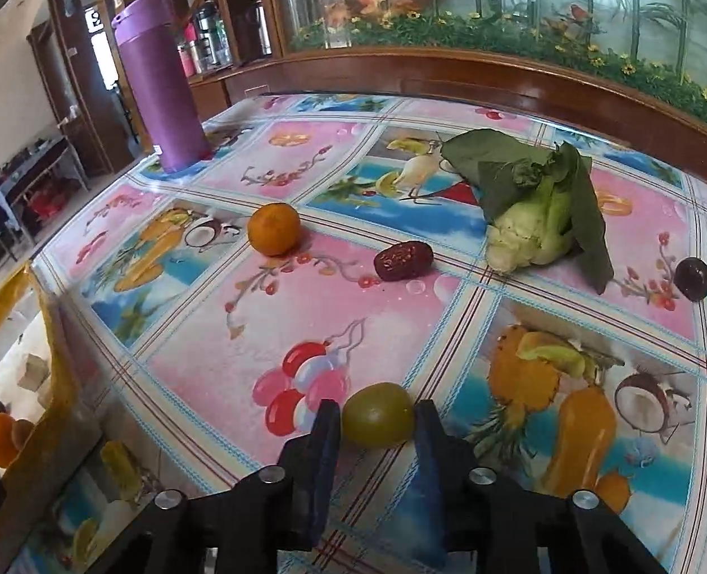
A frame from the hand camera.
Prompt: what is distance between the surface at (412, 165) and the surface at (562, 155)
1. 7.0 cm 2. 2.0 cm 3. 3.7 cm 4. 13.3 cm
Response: 4.

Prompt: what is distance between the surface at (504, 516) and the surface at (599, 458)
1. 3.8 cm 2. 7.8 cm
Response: 2.

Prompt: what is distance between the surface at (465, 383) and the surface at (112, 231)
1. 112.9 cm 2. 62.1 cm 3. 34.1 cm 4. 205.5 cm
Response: 3.

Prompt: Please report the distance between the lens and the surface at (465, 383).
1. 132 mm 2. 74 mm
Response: 1.

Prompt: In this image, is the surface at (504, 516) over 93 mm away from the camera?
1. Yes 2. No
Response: 2.

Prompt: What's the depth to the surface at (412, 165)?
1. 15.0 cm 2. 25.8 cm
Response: 2.

